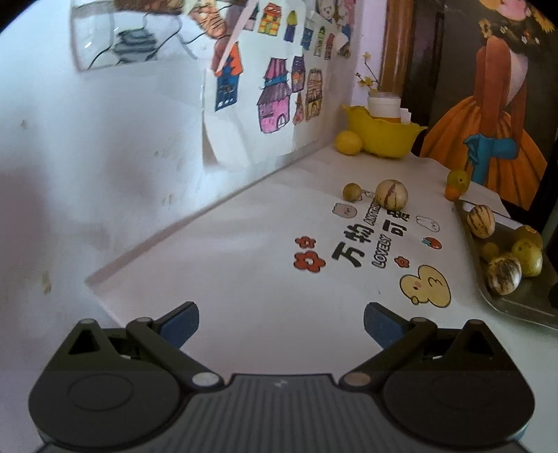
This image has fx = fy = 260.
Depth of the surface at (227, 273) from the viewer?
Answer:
22.3 cm.
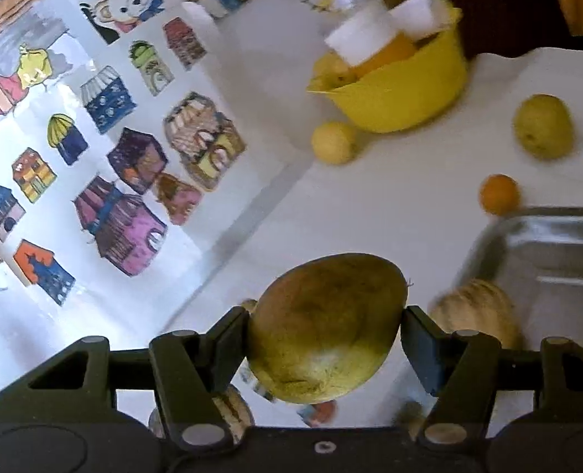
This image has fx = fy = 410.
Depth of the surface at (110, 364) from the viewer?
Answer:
8.4 cm.
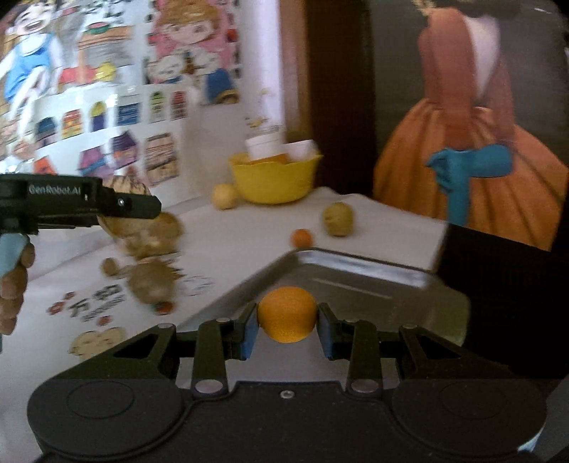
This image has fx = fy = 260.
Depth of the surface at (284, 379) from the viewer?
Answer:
19.1 cm.
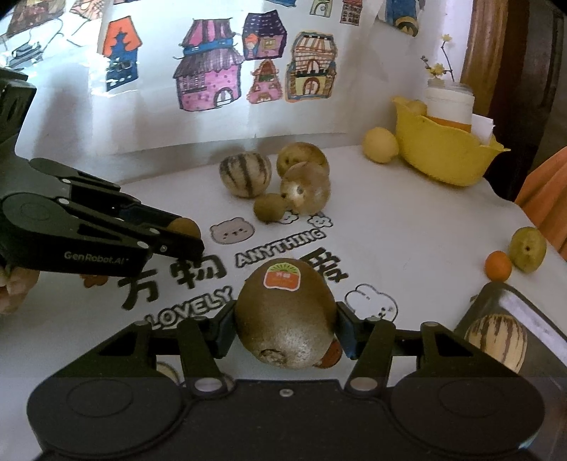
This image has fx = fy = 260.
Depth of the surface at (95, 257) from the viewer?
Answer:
10.1 cm.
